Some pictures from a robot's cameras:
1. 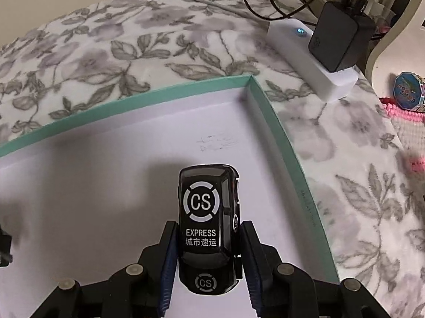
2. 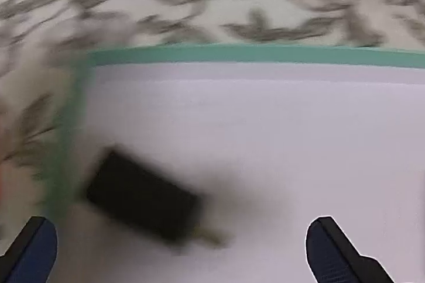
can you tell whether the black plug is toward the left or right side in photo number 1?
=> right
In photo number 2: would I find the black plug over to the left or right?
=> left
